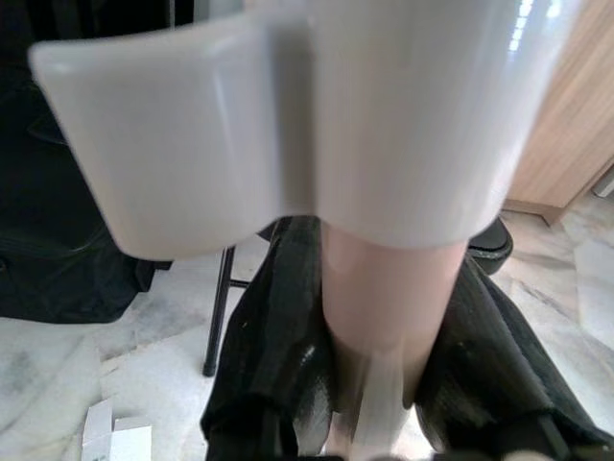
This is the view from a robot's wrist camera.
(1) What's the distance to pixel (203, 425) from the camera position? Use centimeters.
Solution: 6.1
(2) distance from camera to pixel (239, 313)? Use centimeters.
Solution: 6.4
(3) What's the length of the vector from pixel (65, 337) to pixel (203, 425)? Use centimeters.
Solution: 78.1
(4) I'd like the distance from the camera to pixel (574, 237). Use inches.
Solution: 46.1
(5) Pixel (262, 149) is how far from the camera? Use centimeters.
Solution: 6.0
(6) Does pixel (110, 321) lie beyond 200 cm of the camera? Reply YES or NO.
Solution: NO
